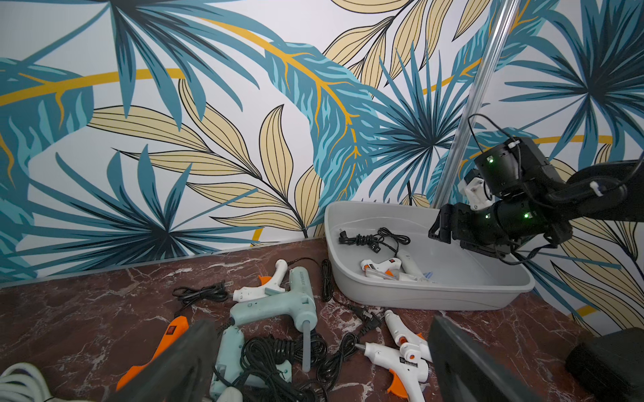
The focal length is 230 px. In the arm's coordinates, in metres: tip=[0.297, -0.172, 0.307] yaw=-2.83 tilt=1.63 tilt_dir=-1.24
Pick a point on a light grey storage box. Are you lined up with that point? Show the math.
Light grey storage box: at (436, 296)
Going straight down, the gripper lands: below the picture
Gap right in the picture ≈ 0.270 m
Gap up in the picture ≈ 0.280 m
Picture right, in the arm's axes = (cos(yaw), sin(yaw)) = (cos(-2.83), sin(-2.83)) = (-0.952, -0.307)
Picture up, in the arm's axes = (-sin(yaw), cos(yaw)) = (0.307, -0.952)
Move = gap right * picture right + gap up * picture up = 0.270 * (-0.952, -0.307) + 0.280 * (0.307, -0.952) = (-0.171, -0.349) m
Goal = tip + move = (0.297, -0.172) + (-0.171, -0.349) = (0.126, -0.521) m
Distance to move = sqrt((-0.171)^2 + (-0.349)^2) = 0.389 m
Lined up (within 0.02 m)? 0.389 >= 0.02, so no
